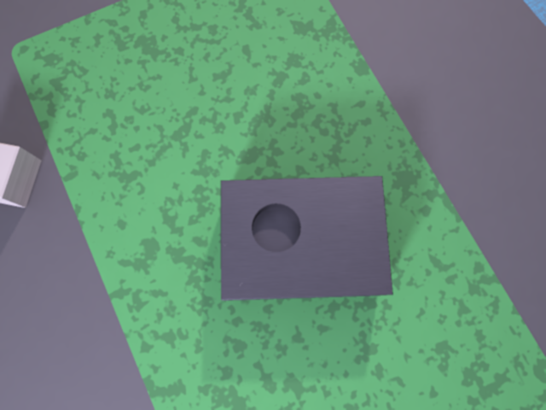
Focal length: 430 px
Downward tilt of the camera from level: 77 degrees
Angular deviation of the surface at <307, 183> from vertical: 89 degrees
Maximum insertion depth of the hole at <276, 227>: 0.010 m
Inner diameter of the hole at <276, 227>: 0.029 m
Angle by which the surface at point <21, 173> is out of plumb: 0 degrees
